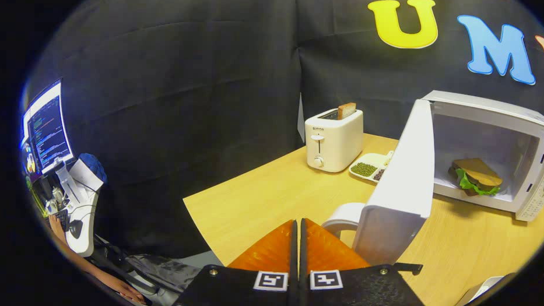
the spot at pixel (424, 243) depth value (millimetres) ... 212
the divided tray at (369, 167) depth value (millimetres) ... 503
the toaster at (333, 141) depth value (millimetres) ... 482
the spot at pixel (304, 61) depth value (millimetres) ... 982
